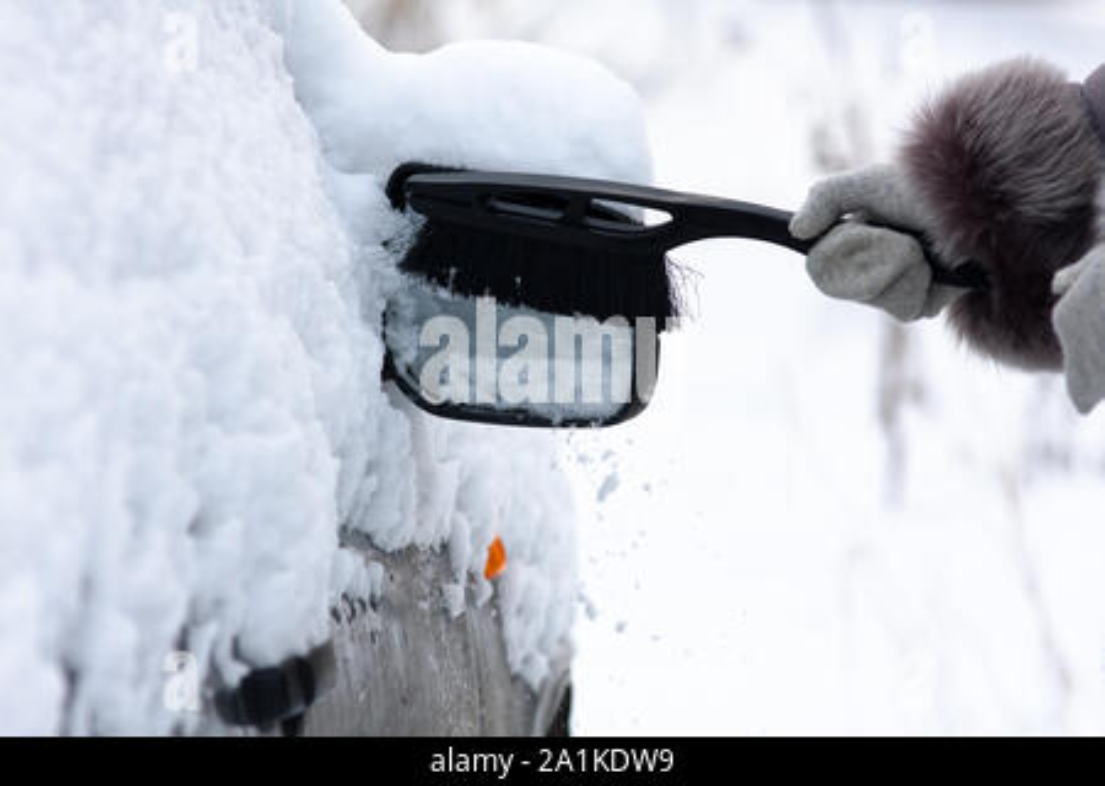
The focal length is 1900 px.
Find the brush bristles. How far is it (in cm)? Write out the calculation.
Position in the image: (543, 273)
Edges: (408, 251), (676, 295)
Apparent size = √((676 - 408)² + (295 - 251)²) = 272 px
Real size ≈ 17.0 cm
Distance = focal length × real size / apparent size = 1900 × 17.0 / 272 = 118.8 cm
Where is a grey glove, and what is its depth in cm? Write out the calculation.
Position in the image: (870, 246)
Edges: (823, 180), (926, 315)
Apparent size = √((926 - 823)² + (315 - 180)²) = 170 px
Real size ≈ 10.8 cm
Distance = focal length × real size / apparent size = 1900 × 10.8 / 170 = 120.7 cm
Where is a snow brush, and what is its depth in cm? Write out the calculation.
Position in the image: (578, 239)
Edges: (391, 200), (980, 273)
Apparent size = √((980 - 391)² + (273 - 200)²) = 594 px
Real size ≈ 37.2 cm
Distance = focal length × real size / apparent size = 1900 × 37.2 / 594 = 119.0 cm
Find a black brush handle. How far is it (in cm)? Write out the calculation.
Position in the image: (600, 214)
Edges: (389, 185), (978, 268)
Apparent size = √((978 - 389)² + (268 - 185)²) = 595 px
Real size ≈ 37.1 cm
Distance = focal length × real size / apparent size = 1900 × 37.1 / 595 = 118.5 cm
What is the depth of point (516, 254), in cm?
119.1
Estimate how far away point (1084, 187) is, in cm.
117.6
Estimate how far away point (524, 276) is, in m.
1.191
